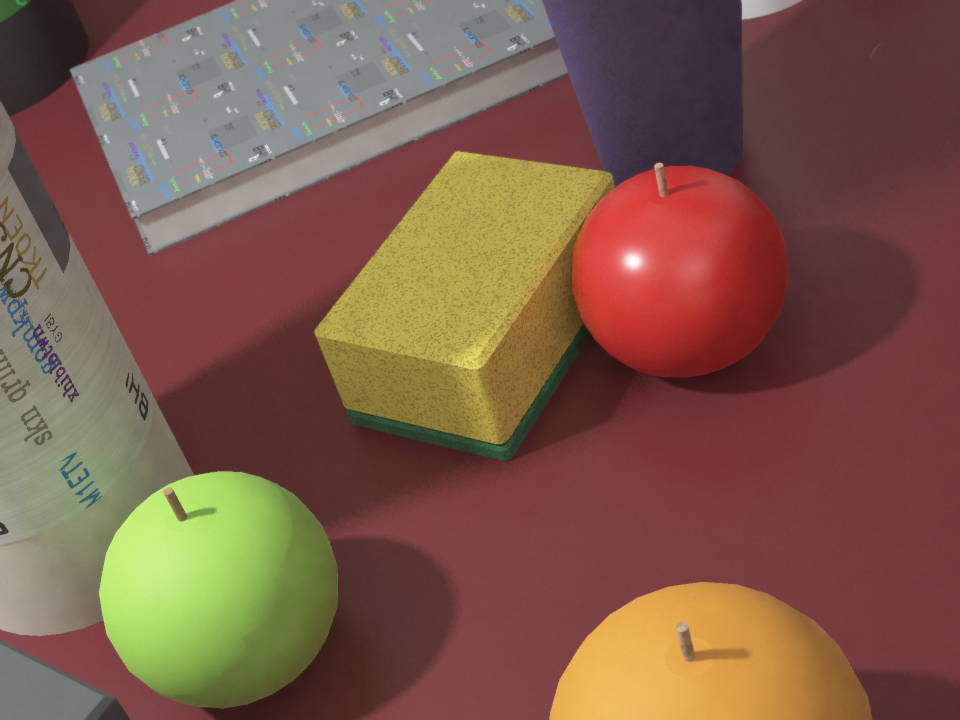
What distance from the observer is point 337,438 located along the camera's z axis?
48.7 centimetres

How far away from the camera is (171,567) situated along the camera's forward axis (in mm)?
387

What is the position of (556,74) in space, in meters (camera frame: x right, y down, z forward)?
(0.029, -0.109, 0.603)

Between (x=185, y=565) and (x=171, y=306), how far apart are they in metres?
0.19

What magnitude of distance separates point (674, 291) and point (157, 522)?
5.93 inches

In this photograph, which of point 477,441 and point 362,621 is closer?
point 362,621

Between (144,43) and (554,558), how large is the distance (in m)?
0.34

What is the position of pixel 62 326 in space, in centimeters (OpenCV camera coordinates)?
(-10.7, -0.9, 40.7)

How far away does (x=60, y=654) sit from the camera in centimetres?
44.8

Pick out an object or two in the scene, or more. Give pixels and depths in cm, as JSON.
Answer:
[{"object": "sponge", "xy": [467, 306], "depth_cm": 45.5}]

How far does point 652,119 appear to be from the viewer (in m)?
0.51

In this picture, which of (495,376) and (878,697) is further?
(495,376)

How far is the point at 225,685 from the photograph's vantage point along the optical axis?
0.39 m

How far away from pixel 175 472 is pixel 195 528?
0.241ft

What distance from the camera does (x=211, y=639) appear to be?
0.38m

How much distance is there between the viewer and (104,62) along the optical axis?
2.156 ft

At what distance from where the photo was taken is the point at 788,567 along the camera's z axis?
1.352 feet

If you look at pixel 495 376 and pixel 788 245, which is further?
pixel 788 245
